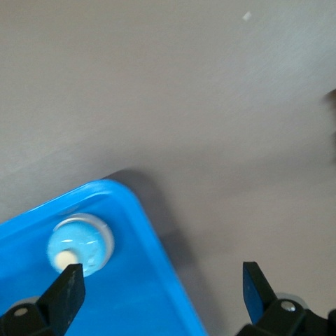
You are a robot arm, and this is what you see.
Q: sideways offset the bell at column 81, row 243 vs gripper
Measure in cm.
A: 8cm left
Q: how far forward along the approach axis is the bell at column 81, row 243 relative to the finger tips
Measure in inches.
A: 4in
